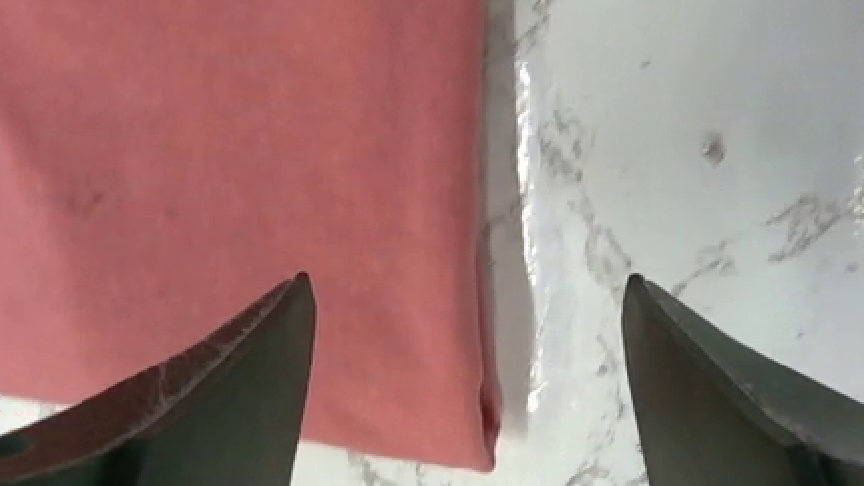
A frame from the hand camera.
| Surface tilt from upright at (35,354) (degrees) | 83 |
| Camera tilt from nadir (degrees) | 31 |
